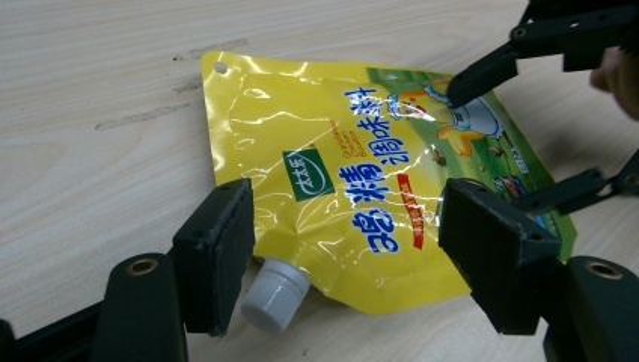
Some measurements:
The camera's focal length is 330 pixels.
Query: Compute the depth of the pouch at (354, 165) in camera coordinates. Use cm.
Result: 16 centimeters
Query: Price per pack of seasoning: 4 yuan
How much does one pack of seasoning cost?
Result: 4 yuan
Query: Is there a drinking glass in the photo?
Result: No, there is no drinking glass in view.
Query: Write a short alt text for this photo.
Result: Black gripper jaws reach toward a packaged seasoning lying on a light wood-grain surface.
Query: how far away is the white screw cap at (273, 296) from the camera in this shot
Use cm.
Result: 13 centimeters
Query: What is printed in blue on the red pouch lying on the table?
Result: The pouch is actually yellow, and the blue print on it is large Chinese characters.
